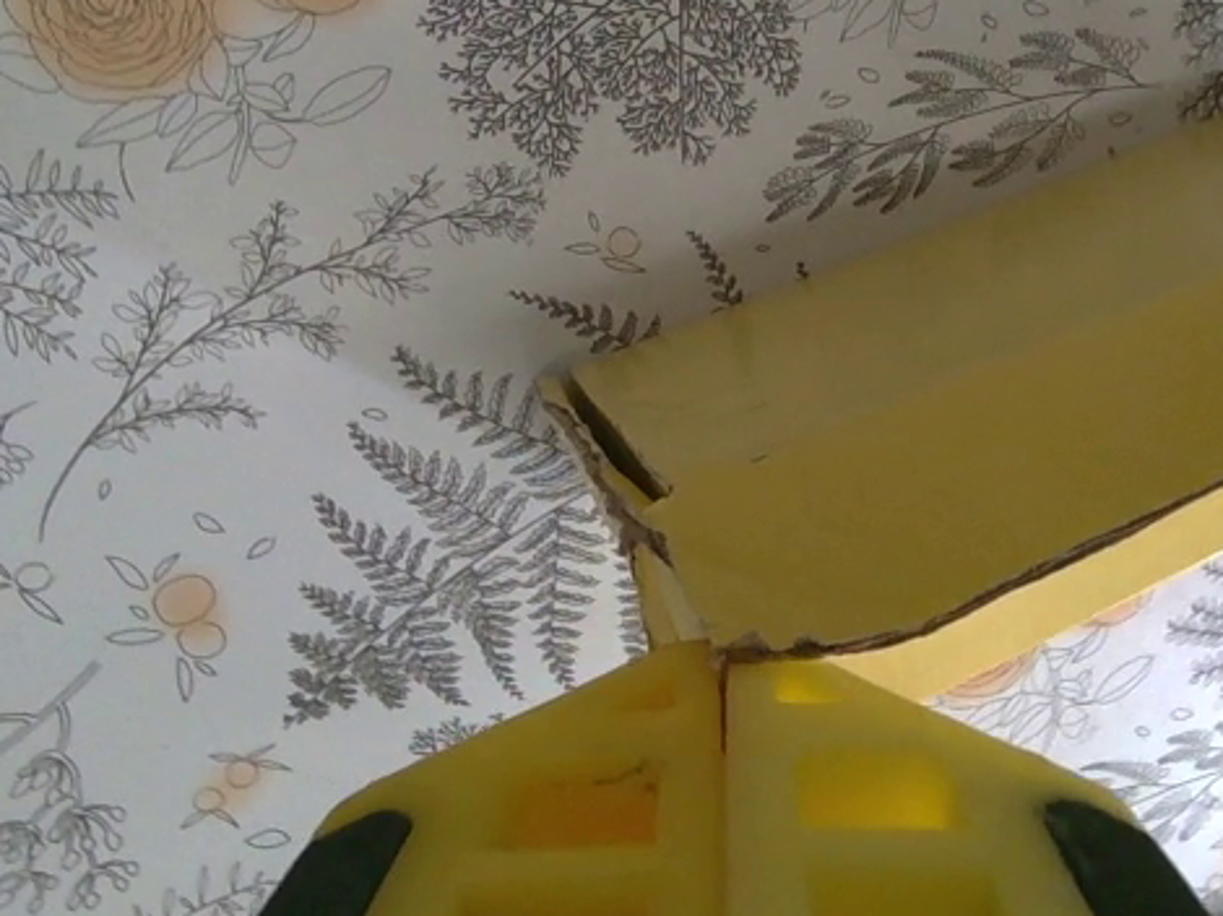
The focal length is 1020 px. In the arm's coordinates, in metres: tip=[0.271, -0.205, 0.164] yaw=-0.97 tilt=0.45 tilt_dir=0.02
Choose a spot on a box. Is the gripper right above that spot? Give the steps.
Box: pixel (904, 464)
Where the gripper would land: (566, 430)
Offset right in the image: about 0.021 m
Offset up in the image: about 0.018 m, ignoring height (the point only appears below the landing spot because of the viewpoint)
Image right, in the arm's axes = (cos(yaw), sin(yaw)) = (cos(-0.97), sin(-0.97)) = (0.565, -0.825)
Image up, in the arm's axes = (-sin(yaw), cos(yaw)) = (0.825, 0.565)
Move = offset right * image right + offset up * image up = 0.021 * (0.565, -0.825) + 0.018 * (0.825, 0.565) = (0.027, -0.007) m
New position = tip + move = (0.271, -0.205) + (0.027, -0.007) = (0.298, -0.212) m
Distance to move = sqrt(0.027^2 + (-0.007)^2) = 0.028 m
Lined up (within 0.02 m)? 0.028 >= 0.02, so no
